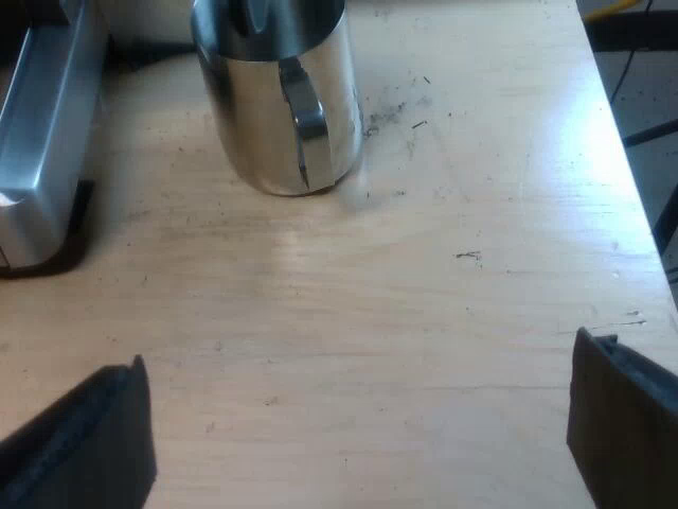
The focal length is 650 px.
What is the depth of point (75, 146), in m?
0.340
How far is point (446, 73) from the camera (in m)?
0.396
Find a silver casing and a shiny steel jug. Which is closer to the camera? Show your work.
Silver casing: pixel (46, 117), depth ≈ 32.0 cm
Shiny steel jug: pixel (277, 60), depth ≈ 27.6 cm
Comparison: 27.6 < 32.0
Closer: shiny steel jug
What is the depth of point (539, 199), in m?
0.340
